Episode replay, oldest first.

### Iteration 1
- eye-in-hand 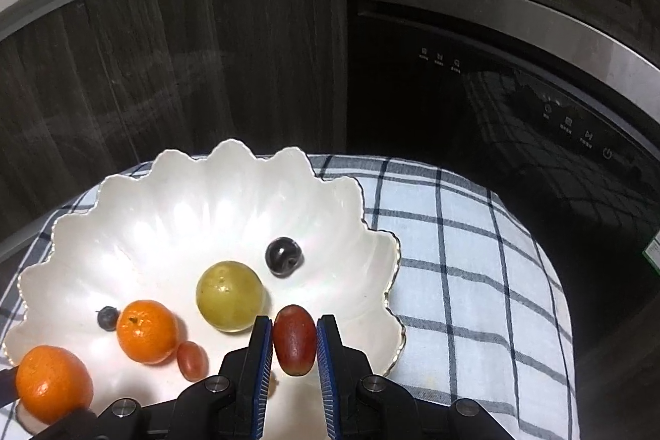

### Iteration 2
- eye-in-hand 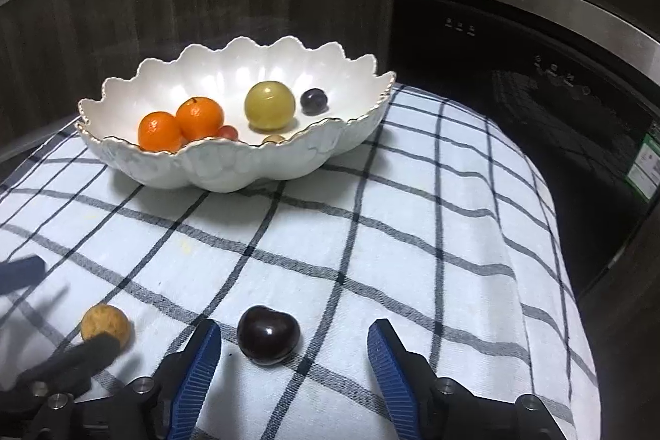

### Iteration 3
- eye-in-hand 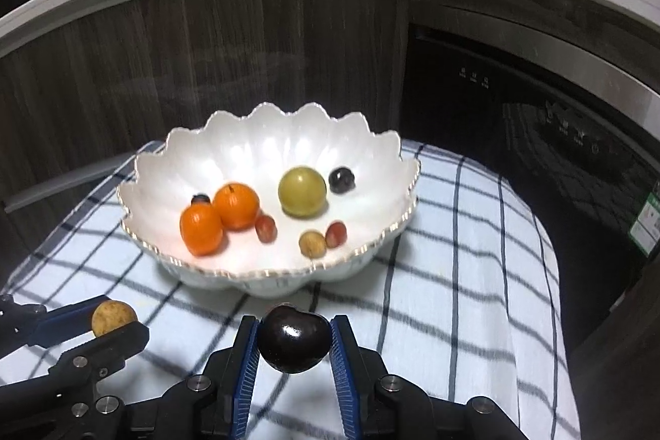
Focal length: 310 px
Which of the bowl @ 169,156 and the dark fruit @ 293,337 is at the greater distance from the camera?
The bowl
